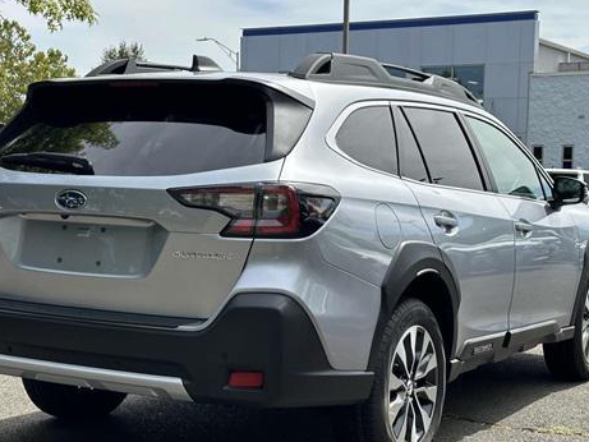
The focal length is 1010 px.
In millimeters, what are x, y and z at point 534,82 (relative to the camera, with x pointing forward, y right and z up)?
(43116, 10149, 5856)

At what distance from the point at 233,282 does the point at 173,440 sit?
63.2 inches

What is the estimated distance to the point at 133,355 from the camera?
13.2ft

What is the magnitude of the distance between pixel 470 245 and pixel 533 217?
41.6 inches

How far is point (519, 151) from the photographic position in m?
6.53

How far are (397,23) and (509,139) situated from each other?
41.0 meters

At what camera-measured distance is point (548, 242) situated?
628 centimetres

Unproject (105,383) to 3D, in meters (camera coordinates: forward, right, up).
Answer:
(4.09, -0.77, -0.66)

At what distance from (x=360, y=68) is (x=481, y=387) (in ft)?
8.90

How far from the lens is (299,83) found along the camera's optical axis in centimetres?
451

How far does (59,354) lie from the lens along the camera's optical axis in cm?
420

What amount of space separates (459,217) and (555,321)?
1639 mm

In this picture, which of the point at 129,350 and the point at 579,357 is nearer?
the point at 129,350

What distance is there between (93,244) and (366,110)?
1.48m

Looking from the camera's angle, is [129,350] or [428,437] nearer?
[129,350]

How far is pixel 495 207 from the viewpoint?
568 centimetres

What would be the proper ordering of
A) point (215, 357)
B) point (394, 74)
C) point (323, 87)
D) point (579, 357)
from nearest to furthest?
point (215, 357), point (323, 87), point (394, 74), point (579, 357)

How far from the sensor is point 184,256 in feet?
13.2

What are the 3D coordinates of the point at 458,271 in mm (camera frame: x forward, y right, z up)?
(5089, 820, -254)

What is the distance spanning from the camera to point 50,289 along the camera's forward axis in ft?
14.1

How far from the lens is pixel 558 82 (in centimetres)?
4248

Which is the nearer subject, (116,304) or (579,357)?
(116,304)

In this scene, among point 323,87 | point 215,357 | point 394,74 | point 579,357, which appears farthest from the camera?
point 579,357
